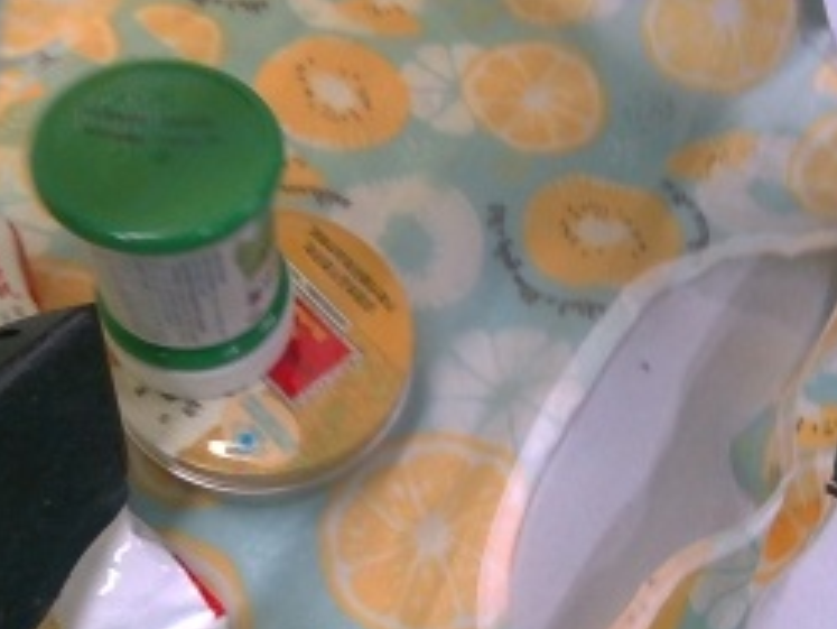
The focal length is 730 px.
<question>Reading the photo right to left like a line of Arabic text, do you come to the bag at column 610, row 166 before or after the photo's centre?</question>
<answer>Before.</answer>
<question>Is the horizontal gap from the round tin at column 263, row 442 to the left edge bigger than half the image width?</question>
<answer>No.</answer>
